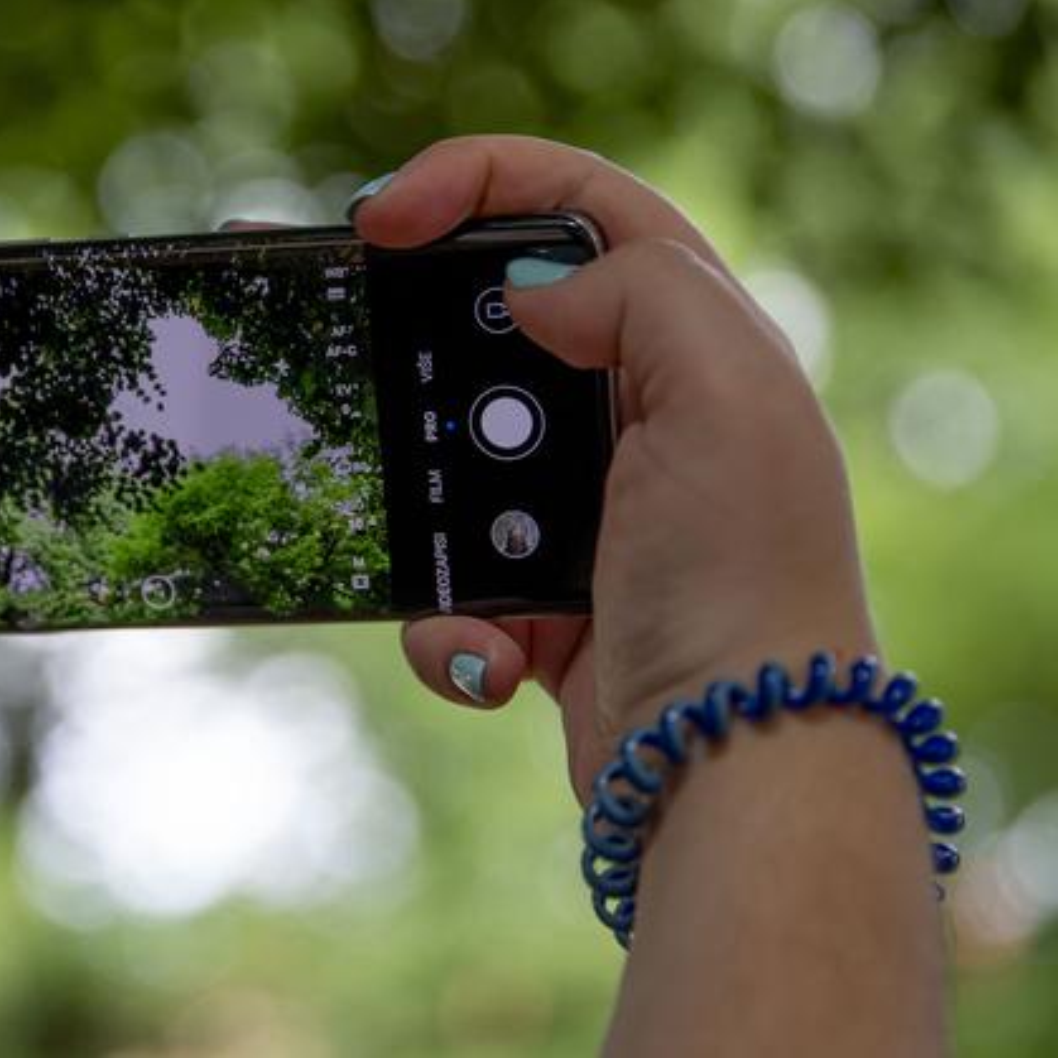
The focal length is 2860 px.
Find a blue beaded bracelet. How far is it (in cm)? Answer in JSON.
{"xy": [753, 705], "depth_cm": 43.1}
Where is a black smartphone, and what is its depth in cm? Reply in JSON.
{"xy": [172, 433], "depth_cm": 58.1}
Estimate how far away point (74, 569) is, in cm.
58.5
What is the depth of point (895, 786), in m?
0.428
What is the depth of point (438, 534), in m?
0.567
